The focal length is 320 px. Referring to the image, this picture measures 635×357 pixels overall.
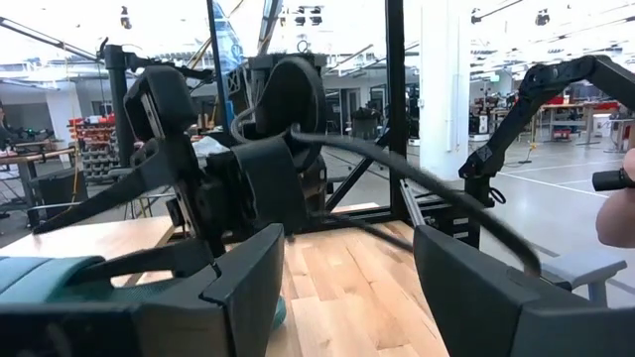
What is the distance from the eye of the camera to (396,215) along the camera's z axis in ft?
2.73

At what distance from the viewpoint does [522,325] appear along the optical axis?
0.188 feet

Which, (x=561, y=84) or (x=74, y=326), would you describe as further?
(x=561, y=84)

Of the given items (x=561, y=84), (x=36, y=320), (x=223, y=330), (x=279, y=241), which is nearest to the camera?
(x=36, y=320)

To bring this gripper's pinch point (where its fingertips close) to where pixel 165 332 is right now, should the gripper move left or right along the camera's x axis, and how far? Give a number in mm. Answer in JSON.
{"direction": "left", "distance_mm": 30}

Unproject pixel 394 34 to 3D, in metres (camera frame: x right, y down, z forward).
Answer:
(0.170, -0.339, 0.734)

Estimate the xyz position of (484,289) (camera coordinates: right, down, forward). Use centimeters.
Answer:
(3.5, 2.3, 6.8)

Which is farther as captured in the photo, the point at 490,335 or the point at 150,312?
the point at 490,335

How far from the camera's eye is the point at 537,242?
236.7 centimetres

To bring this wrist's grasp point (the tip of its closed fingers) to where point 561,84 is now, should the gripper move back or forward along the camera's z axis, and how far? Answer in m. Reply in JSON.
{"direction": "forward", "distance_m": 0.519}

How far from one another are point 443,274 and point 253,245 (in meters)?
0.05

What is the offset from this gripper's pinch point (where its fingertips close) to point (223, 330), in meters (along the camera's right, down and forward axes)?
(-0.028, 0.008, -0.052)

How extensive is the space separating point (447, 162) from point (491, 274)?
12.950 ft

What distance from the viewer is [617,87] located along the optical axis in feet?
1.84

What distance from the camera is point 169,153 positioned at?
19.9cm

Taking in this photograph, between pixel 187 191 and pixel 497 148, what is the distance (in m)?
0.75

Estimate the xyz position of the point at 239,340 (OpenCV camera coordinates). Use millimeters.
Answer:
(-17, 33, 66)

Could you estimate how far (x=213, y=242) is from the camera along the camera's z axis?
0.672 feet

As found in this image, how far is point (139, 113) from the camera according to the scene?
21.6cm

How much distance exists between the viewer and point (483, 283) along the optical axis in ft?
0.22

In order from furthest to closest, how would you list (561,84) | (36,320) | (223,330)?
(561,84)
(223,330)
(36,320)

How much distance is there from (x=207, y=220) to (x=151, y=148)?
6.0 cm

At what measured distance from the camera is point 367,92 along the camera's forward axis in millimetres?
4928

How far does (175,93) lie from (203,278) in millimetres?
169

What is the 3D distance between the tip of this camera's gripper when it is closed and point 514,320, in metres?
0.06
